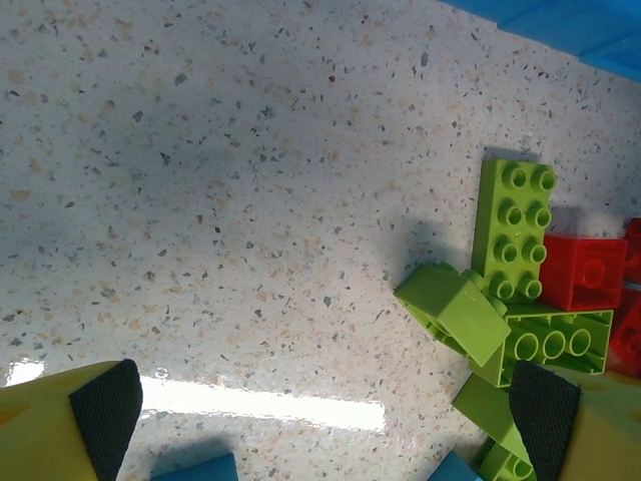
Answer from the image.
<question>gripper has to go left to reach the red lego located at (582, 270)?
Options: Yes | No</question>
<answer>No</answer>
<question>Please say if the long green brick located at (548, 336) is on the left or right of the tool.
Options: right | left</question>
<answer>right</answer>
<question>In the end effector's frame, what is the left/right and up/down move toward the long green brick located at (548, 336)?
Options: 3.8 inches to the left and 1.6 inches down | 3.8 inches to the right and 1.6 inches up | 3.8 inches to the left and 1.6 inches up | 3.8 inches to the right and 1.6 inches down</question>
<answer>3.8 inches to the right and 1.6 inches down</answer>
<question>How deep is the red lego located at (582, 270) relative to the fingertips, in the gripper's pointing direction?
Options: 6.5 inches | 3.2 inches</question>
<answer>3.2 inches</answer>
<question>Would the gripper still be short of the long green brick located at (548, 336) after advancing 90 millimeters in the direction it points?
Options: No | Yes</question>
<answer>No</answer>
